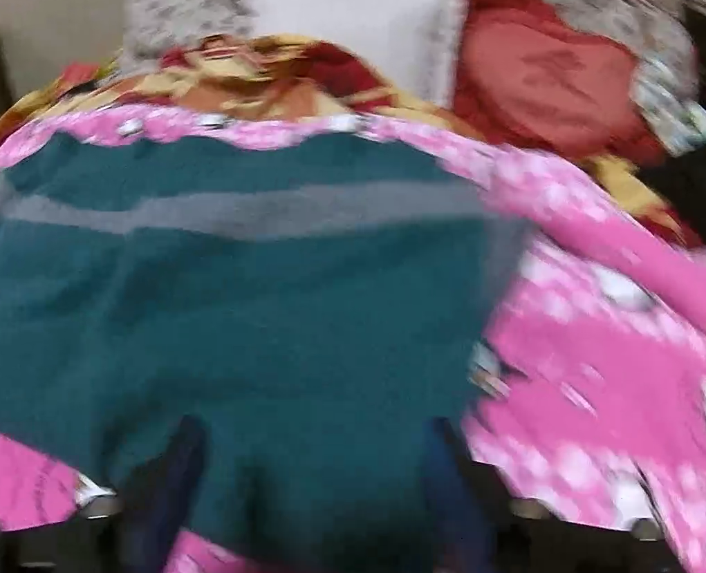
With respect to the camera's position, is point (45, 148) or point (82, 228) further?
point (45, 148)

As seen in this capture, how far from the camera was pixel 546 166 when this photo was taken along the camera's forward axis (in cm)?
31.2

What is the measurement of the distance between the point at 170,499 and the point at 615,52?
0.853 m

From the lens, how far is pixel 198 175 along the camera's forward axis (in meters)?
0.249

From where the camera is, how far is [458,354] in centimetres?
19.2

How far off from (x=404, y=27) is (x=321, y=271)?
24.94 inches

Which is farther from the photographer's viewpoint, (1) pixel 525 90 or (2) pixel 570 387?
(1) pixel 525 90

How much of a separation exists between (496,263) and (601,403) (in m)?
0.100

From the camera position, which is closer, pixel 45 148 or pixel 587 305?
pixel 587 305

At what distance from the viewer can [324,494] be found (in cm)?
15.1

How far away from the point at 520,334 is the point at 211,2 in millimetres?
924

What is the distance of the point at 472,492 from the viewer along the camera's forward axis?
8.0 cm

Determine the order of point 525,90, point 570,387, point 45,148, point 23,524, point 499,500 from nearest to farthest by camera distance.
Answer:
point 499,500 < point 23,524 < point 570,387 < point 45,148 < point 525,90

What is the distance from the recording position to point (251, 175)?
9.49 inches

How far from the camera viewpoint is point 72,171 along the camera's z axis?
0.882 feet

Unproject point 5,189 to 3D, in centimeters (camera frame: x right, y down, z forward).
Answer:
(-28.2, -8.7, 25.8)

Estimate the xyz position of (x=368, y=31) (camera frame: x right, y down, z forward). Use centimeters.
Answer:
(3.6, -44.5, 64.7)

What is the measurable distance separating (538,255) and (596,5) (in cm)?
78.9

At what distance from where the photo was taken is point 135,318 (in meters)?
0.190

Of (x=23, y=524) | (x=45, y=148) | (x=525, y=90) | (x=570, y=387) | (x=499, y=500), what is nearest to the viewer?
(x=499, y=500)

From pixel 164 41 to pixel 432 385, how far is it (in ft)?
3.153

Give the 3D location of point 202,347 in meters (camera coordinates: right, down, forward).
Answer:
(-0.068, 0.027, 0.183)

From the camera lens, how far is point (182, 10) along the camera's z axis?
752 mm
